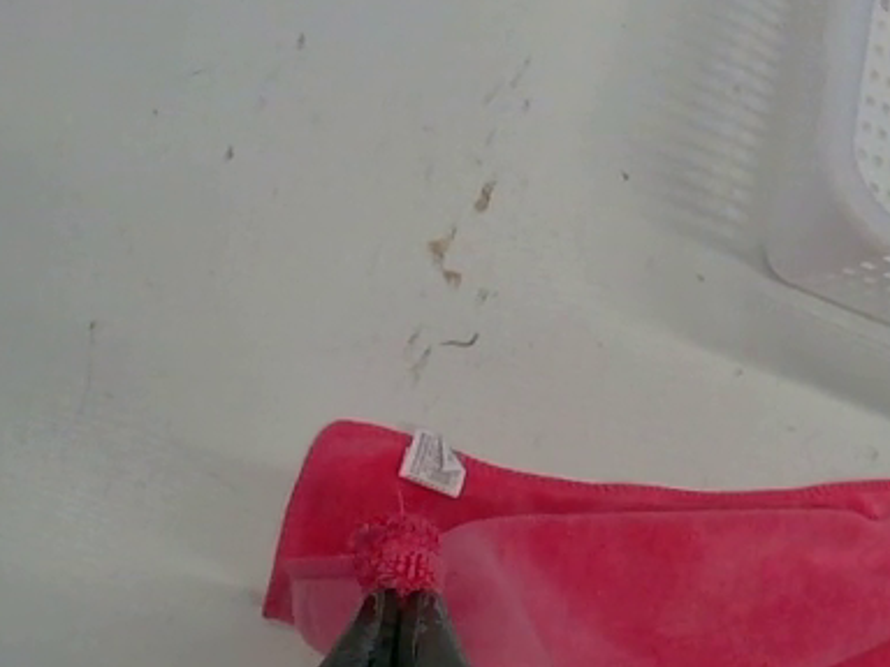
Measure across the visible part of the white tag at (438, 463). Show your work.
Real size ≈ 2.5 cm
Opposite edges: (405, 451), (464, 473)
Apparent size = √((464 − 405)² + (473 − 451)²) = 63 px
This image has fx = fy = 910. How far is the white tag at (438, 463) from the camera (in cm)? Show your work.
Distance from the camera = focal length × real size ÷ apparent size = 910 × 2.5 ÷ 63 = 36.1 cm
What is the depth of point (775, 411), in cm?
40.3
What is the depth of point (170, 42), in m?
0.368
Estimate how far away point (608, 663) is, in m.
0.343
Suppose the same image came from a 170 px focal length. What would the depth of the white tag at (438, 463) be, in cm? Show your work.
Distance from the camera = focal length × real size ÷ apparent size = 170 × 2.5 ÷ 63 = 6.7 cm
